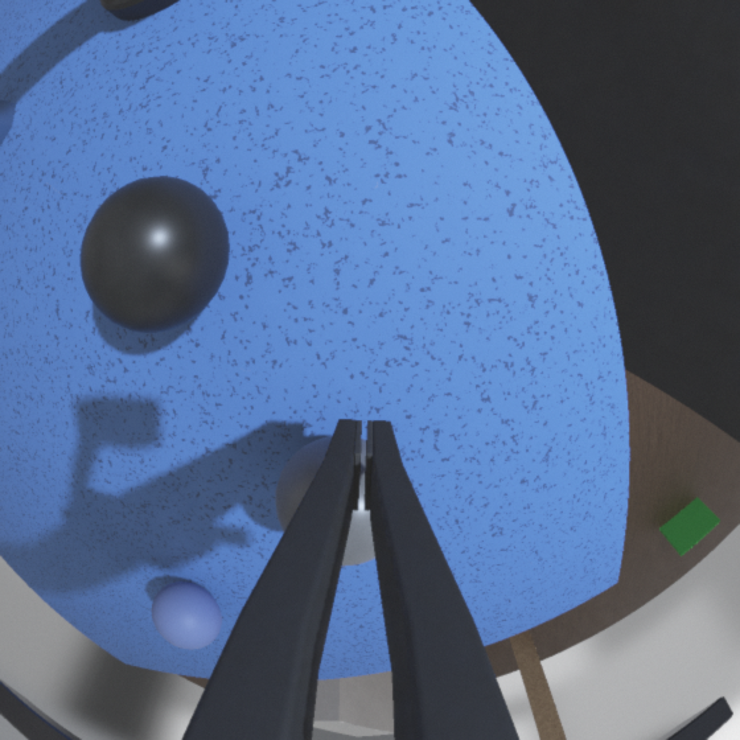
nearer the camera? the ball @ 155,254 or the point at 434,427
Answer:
The ball @ 155,254.
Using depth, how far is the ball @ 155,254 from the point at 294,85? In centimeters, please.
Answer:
11.0 cm.
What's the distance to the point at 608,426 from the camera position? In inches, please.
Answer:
7.4 in.
